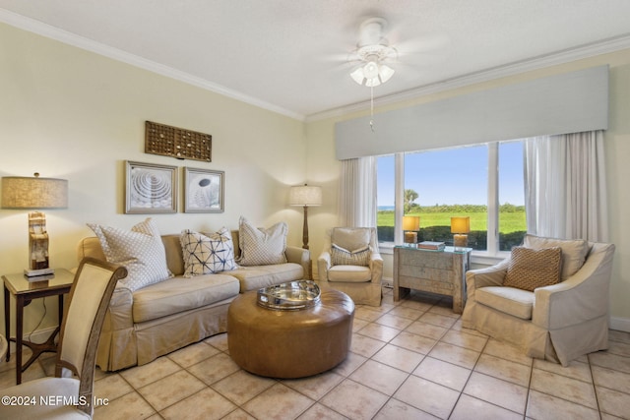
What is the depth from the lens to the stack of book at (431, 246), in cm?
354.7
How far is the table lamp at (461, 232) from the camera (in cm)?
344.3
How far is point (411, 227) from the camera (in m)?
3.742
